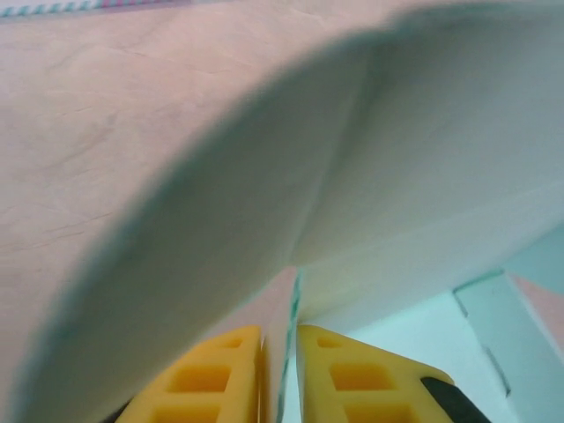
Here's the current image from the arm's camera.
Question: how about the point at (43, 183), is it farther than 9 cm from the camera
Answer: yes

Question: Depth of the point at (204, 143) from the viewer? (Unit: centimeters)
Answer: 25.0 cm

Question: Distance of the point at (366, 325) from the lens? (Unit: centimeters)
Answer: 19.0 cm

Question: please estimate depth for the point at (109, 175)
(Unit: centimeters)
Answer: 22.7 cm

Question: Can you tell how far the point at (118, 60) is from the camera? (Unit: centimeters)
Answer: 27.6 cm

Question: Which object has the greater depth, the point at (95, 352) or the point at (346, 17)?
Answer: the point at (346, 17)

